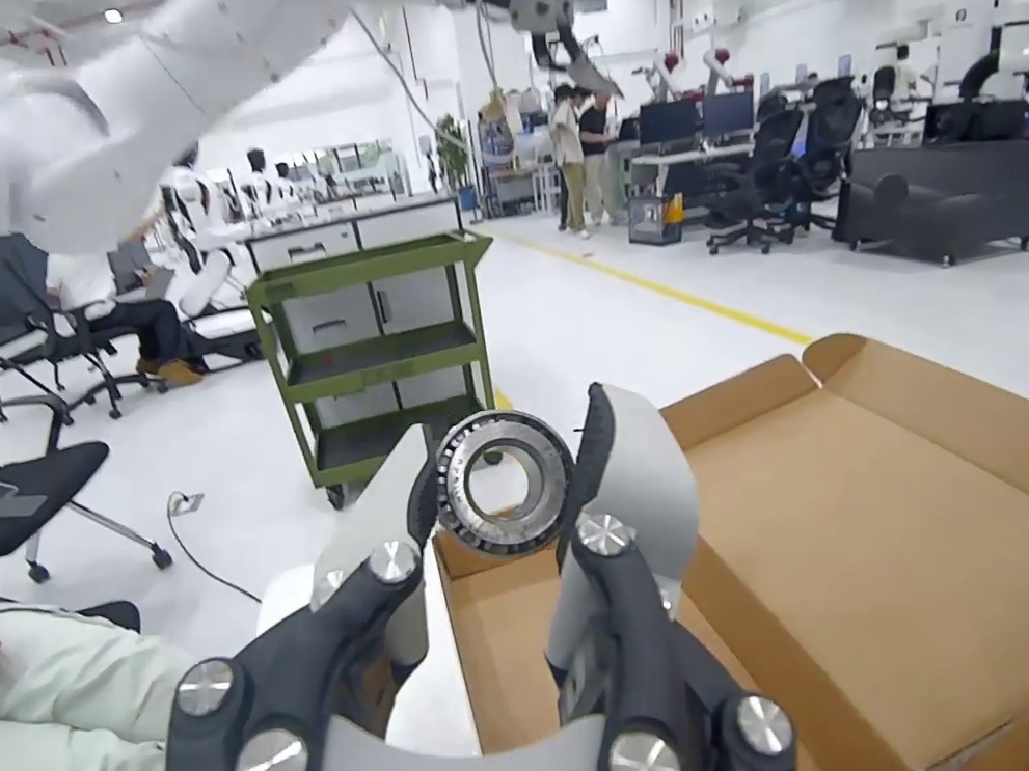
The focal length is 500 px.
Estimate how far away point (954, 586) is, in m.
0.294
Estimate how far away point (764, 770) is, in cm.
6.2
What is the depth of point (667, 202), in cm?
399.8
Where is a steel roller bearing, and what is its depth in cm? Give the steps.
Location: (509, 533)
Endpoints: (487, 553), (515, 412)
Size in the image = √((515 − 487)² + (553 − 412)²) = 144 px
True size ≈ 3.6 cm
Depth = focal length × true size ÷ size in the image = 500 × 3.6 ÷ 144 = 12.5 cm
